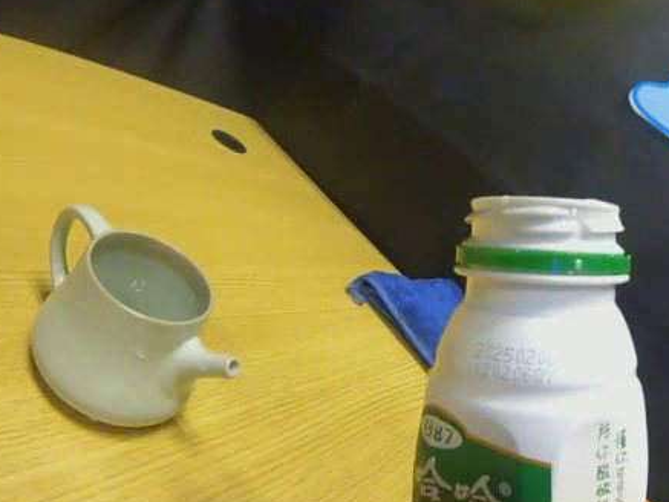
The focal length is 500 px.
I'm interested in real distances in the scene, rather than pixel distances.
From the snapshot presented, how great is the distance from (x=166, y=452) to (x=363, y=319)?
0.279 meters

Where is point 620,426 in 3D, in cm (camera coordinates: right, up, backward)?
(5.5, -4.0, -7.9)

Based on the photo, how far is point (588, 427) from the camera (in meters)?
0.077

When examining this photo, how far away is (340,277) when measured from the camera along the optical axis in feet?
1.686

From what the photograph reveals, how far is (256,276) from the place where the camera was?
0.432 meters

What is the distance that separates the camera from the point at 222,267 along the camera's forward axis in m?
0.413

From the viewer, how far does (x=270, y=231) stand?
1.685 ft

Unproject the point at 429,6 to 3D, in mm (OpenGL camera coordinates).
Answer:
(95, 380, -590)

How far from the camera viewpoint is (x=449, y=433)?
88 millimetres

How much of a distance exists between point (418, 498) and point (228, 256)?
0.359 m

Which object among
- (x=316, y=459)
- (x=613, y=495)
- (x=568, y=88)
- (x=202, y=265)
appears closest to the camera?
(x=613, y=495)

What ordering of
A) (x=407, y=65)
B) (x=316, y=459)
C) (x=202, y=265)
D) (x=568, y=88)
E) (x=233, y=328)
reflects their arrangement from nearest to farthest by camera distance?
(x=316, y=459) < (x=233, y=328) < (x=202, y=265) < (x=568, y=88) < (x=407, y=65)

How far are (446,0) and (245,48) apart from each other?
0.306 m

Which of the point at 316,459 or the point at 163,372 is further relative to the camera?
the point at 316,459

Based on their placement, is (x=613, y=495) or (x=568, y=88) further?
(x=568, y=88)

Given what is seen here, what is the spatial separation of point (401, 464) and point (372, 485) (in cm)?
4.0

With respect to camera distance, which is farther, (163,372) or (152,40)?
(152,40)

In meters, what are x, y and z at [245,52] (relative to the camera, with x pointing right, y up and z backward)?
(-0.162, 0.339, -0.698)

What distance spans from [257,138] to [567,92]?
435 millimetres

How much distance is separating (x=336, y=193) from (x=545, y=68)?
32.1 centimetres

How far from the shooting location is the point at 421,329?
0.461 metres

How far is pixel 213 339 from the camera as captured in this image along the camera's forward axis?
32.6cm

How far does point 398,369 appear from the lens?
0.424m
